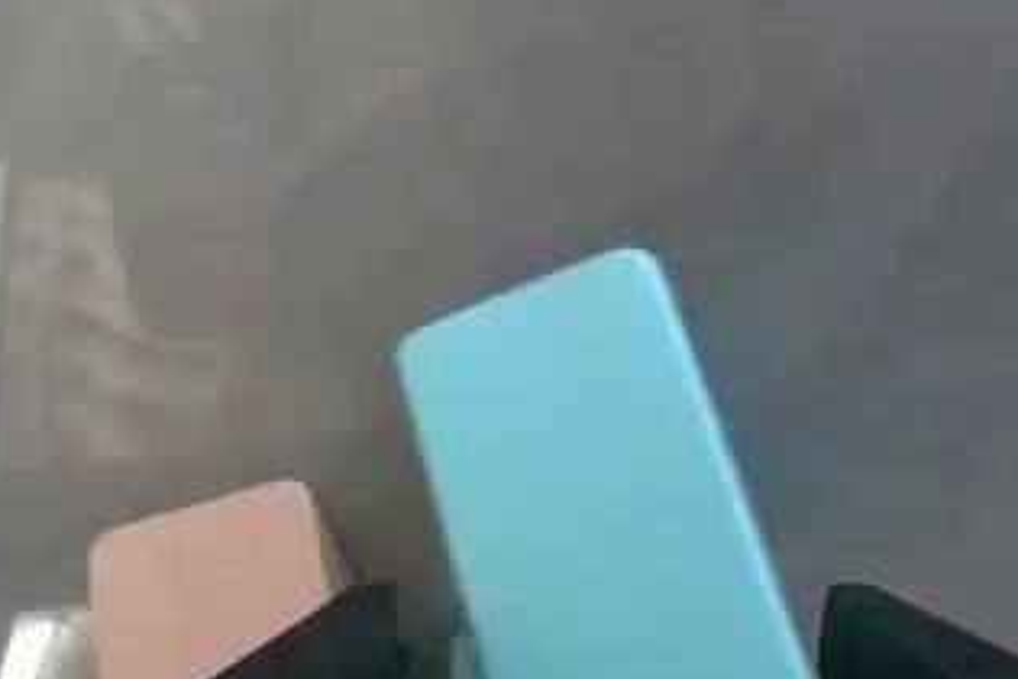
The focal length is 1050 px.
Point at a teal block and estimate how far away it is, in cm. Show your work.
Location: (628, 619)
Edges: (472, 626), (760, 540)
Size in the image = √((760 - 472)² + (626 - 540)²) = 301 px
Actual size ≈ 2.8 cm
Depth = focal length · actual size / size in the image = 1050 · 2.8 / 301 = 9.8 cm
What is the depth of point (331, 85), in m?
0.10
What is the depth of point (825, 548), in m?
0.13
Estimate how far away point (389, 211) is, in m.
0.11
